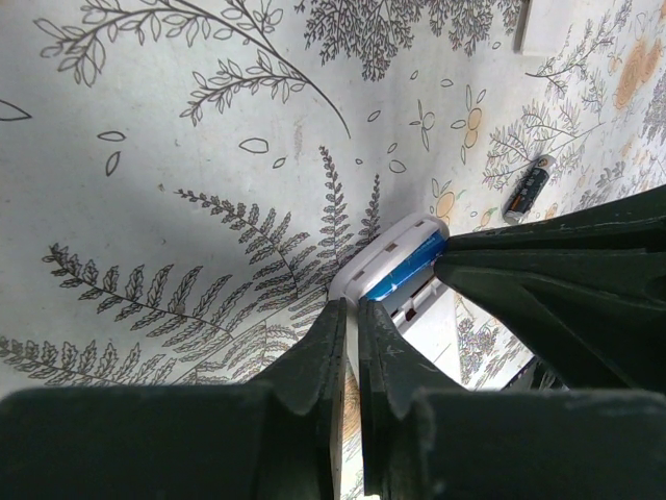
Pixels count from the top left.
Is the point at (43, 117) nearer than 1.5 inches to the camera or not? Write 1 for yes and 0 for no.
0

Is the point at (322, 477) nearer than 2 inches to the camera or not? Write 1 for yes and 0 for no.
0

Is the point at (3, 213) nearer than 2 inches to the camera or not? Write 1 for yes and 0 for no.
0

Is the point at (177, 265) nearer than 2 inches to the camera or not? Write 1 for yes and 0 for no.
0

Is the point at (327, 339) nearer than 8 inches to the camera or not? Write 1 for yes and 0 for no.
1

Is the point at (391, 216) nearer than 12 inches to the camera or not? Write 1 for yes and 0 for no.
1

